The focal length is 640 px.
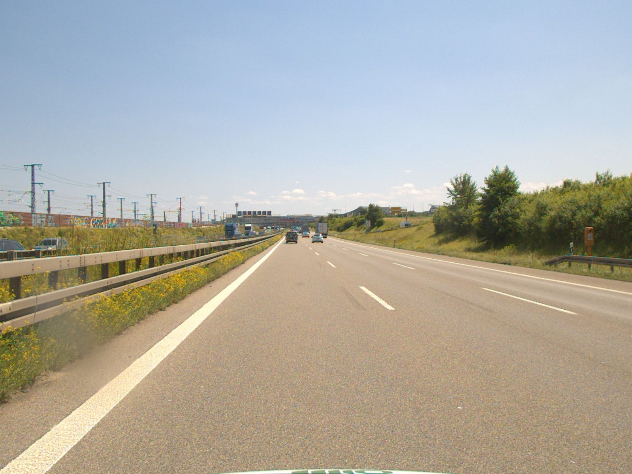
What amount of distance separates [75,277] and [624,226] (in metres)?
39.8

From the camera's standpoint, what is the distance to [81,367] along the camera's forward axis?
23.4ft

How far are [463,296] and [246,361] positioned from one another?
9.62 m

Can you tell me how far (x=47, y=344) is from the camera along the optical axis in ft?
23.9

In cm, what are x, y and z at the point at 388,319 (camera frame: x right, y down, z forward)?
(132, 143, 1163)

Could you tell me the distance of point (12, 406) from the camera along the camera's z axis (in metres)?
5.50

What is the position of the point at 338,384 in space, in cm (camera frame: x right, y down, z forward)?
(23, 143, 654)

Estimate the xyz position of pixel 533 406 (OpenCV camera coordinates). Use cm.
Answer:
(194, 144, 574)

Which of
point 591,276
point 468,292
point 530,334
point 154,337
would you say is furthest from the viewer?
point 591,276

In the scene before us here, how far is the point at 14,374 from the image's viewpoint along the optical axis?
567cm

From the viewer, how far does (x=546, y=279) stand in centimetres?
2293

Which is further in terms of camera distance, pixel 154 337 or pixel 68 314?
pixel 154 337

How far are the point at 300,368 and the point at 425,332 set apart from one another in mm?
3400

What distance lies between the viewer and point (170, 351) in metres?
8.23

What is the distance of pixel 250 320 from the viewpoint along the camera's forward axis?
1123 centimetres

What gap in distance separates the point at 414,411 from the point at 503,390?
1241 mm

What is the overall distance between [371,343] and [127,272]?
20.4 feet

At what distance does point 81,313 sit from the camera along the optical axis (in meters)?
8.39

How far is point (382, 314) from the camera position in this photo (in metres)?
12.3

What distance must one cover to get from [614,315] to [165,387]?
9850 millimetres

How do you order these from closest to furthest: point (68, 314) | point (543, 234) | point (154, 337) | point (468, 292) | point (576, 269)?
point (68, 314) → point (154, 337) → point (468, 292) → point (576, 269) → point (543, 234)

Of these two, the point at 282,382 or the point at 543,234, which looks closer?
the point at 282,382

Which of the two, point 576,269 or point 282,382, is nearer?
point 282,382
